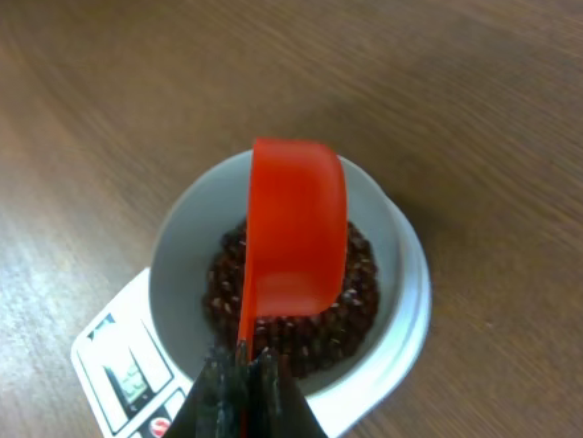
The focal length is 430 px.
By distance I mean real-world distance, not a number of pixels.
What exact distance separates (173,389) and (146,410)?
0.90 inches

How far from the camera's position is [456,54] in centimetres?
30.9

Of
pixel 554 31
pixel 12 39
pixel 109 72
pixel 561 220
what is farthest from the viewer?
pixel 12 39

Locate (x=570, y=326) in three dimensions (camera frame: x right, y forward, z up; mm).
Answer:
(139, 227, -53)

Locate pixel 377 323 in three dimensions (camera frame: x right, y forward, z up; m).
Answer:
(0.040, 0.209, -0.050)

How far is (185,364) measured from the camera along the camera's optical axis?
18.7cm

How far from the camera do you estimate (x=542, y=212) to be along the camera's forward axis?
0.827ft

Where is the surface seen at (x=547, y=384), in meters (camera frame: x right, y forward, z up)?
(0.124, 0.220, -0.080)

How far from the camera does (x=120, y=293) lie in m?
0.28

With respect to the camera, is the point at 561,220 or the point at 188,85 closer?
the point at 561,220

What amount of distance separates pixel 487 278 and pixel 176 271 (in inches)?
6.64

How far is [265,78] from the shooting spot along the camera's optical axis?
1.152 ft

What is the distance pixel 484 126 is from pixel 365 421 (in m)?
0.19

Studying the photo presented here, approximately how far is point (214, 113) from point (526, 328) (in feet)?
0.87

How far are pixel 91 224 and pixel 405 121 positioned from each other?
257 millimetres

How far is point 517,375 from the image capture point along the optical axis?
225 mm

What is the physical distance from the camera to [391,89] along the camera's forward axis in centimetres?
31.3

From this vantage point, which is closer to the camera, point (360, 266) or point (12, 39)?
point (360, 266)

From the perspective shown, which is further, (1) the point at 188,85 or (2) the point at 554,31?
(1) the point at 188,85

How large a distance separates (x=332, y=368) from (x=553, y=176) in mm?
169

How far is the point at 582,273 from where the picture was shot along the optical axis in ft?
0.77

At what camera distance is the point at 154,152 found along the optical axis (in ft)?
1.17

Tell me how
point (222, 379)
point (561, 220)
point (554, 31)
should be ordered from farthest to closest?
point (554, 31) → point (561, 220) → point (222, 379)
